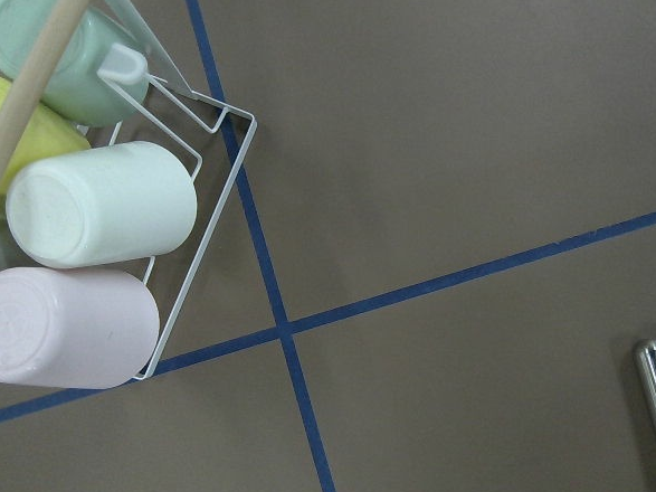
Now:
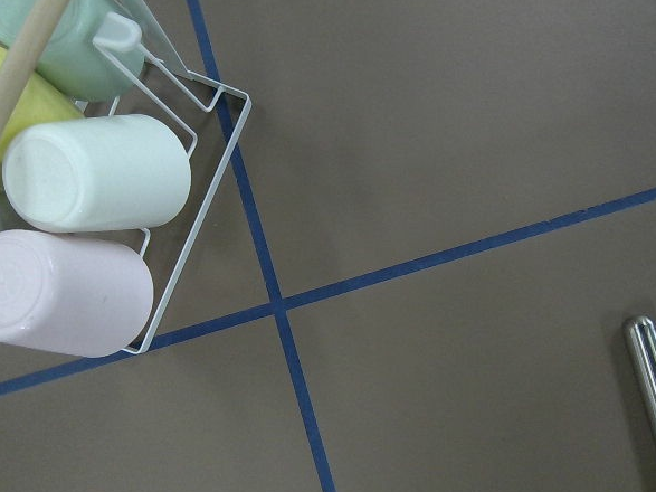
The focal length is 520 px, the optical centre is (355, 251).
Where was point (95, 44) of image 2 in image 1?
[100, 75]
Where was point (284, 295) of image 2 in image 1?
[290, 319]
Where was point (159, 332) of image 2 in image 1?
[163, 357]
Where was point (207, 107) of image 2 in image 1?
[211, 129]
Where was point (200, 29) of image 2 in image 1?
[204, 48]
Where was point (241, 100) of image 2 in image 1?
[247, 120]
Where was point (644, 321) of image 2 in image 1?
[654, 345]
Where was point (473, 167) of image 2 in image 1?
[481, 188]
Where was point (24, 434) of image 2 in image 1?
[27, 460]
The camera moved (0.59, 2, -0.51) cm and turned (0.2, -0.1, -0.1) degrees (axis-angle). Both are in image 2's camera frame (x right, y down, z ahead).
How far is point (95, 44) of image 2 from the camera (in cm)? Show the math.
Same point in image 1: (100, 75)
Lens distortion: small
Without the rotation = (100, 75) rotated by (-0.2, 0.1, 0.1) degrees = (102, 77)
Disparity in y = 77 - 44 = 33 px
Pixels from centre = 77 - 251 = -174 px
Depth = (focal length * move down - pixels from centre * move ahead) / disparity = (520 * 2 - (-174) * (-0.51)) / 33 = (1040 - 88.74) / 33 = 951.26 / 33 = 28.8 cm
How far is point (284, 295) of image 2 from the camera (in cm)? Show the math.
Same point in image 1: (290, 319)
Lens distortion: small
Without the rotation = (290, 319) rotated by (-0.2, 0.1, 0.1) degrees = (291, 321)
Disparity in y = 321 - 295 = 26 px
Pixels from centre = 321 - 251 = 70 px
Depth = (focal length * move down - pixels from centre * move ahead) / disparity = (520 * 2 - 70 * (-0.51)) / 26 = (1040 - (-35.7)) / 26 = 1075.7 / 26 = 41.4 cm
